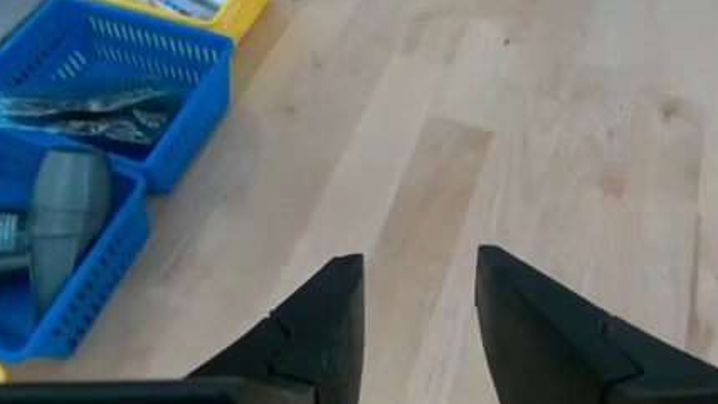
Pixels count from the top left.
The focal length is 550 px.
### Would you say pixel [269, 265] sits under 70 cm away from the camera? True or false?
True

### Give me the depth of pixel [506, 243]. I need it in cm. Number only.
34.3

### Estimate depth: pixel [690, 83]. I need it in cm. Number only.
40.1

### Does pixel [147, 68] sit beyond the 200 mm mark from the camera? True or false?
True

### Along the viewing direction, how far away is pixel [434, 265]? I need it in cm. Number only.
33.7

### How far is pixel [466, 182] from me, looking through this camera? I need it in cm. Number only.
36.6

